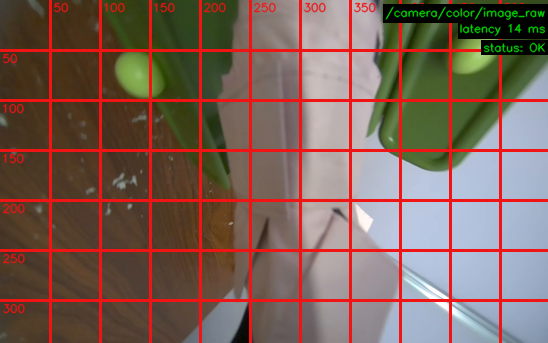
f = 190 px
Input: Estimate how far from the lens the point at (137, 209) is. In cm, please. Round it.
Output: 20
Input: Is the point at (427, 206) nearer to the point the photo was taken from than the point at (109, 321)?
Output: No
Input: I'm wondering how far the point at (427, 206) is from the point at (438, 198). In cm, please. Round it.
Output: 3
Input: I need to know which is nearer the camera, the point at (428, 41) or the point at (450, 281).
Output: point at (428, 41)
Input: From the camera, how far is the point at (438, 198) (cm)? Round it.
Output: 46
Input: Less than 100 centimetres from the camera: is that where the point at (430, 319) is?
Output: Yes
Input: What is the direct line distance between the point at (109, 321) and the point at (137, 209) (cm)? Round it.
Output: 15
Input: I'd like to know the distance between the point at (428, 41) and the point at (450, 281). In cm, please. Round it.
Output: 65
